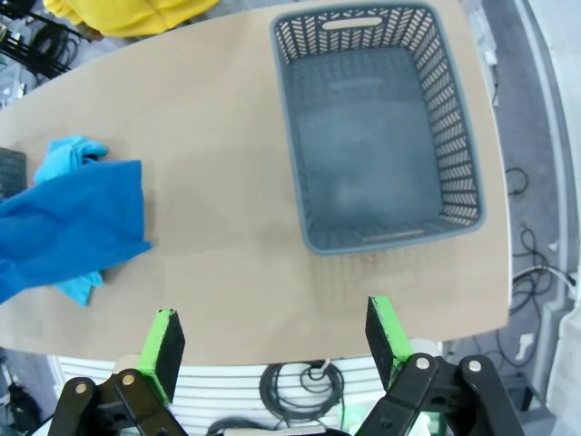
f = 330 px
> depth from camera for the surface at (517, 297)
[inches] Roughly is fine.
51
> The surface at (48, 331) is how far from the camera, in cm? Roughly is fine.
56
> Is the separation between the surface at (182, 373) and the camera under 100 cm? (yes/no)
Yes
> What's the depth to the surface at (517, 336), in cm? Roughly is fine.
130
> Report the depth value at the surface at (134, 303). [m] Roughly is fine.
0.53
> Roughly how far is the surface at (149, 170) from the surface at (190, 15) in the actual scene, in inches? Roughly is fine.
15
